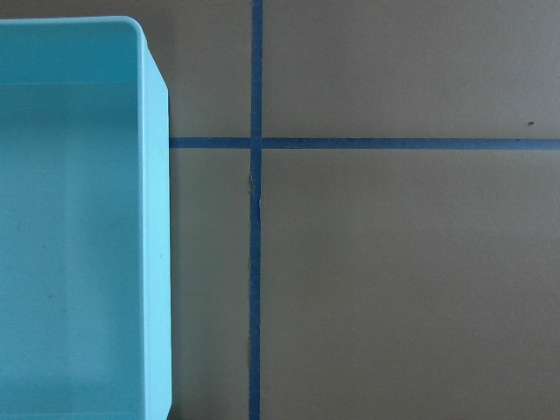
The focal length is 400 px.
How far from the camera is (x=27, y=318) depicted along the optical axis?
370 millimetres

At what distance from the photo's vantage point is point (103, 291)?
14.68 inches

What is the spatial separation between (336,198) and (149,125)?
0.591ft

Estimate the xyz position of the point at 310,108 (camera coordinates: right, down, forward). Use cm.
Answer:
(2.8, -9.5, 38.4)

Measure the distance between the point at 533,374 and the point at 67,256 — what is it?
450mm

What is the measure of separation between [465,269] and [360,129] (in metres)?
0.166

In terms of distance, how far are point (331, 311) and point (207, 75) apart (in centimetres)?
25.0

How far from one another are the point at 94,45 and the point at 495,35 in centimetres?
36.1

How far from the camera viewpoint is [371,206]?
1.255ft

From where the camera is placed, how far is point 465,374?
0.380 meters

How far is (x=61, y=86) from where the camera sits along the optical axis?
1.236 feet

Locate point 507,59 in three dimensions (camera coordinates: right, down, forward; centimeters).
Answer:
(21.9, -14.4, 38.9)

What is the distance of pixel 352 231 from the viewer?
38.2cm

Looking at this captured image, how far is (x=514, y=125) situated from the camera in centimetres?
38.7

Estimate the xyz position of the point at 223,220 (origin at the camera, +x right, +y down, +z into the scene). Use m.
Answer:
(-0.054, 0.011, 0.379)

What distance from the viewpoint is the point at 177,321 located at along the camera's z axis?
37.6 centimetres

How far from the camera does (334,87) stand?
1.262 feet

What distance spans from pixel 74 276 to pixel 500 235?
1.312 feet

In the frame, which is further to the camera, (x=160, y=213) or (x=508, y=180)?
(x=508, y=180)

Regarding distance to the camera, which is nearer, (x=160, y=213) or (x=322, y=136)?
(x=160, y=213)

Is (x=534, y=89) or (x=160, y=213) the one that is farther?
(x=534, y=89)
